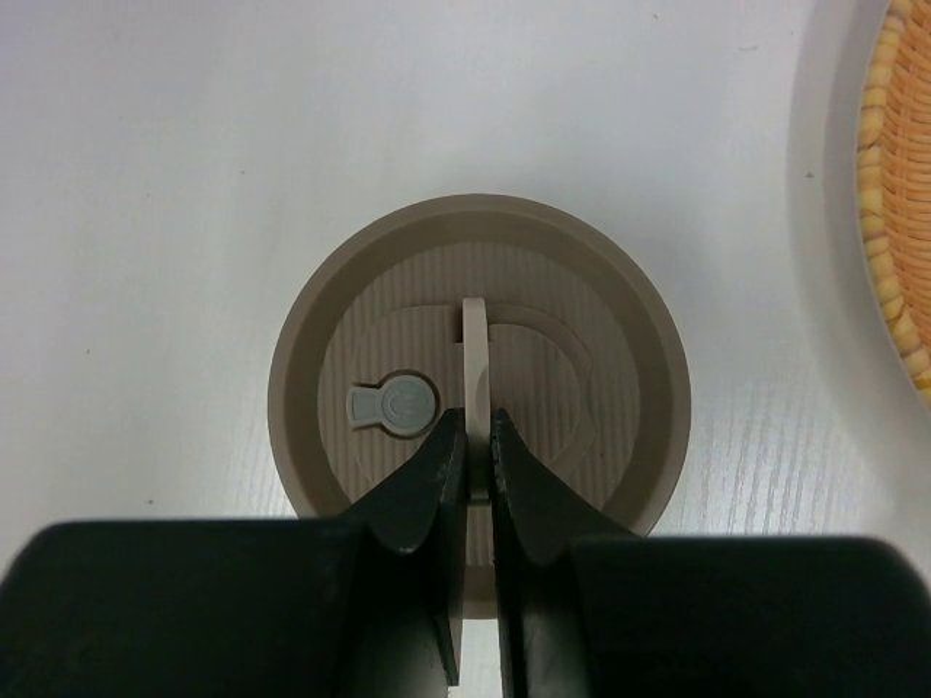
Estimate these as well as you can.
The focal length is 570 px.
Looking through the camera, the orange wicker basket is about 18.5 cm away.
